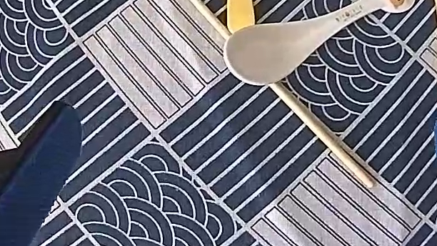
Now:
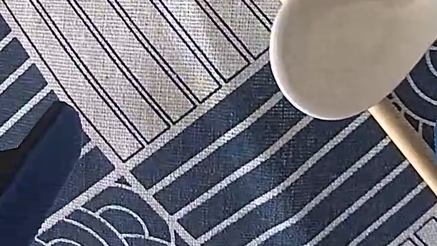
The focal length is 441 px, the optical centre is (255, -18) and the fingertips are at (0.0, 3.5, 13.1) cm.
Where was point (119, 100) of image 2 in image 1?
[153, 97]
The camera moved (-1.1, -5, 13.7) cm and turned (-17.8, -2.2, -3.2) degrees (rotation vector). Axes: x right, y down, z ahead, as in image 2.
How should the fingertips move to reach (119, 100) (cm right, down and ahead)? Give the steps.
Same point in image 1: (153, 97)
Lens distortion: noticeable, but triangulation still works here
Without the rotation = (153, 97) rotated by (17.8, 2.2, 3.2) degrees = (171, -48)
Shift in y = -48 − 100 = -148 px
Pixels from centre = -48 − (-18) = -30 px
Depth = (focal length × move down − pixels from centre × move ahead) ÷ shift = (441 × (-5) − (-30) × 13.7) ÷ (-148) = (-2205 − (-411)) ÷ (-148) = -1794 ÷ (-148) = 12.1 cm
Right of the camera ≈ -4.0 cm
Down from the camera ≈ 3.5 cm
Offset = (right, down, depth) − fingertips = (-4.0, 3.5, 12.1) − (0.0, 3.5, 13.1) = (-4.0, 0.0, -1.0) cm
Is that point where the fingertips would close? maybe
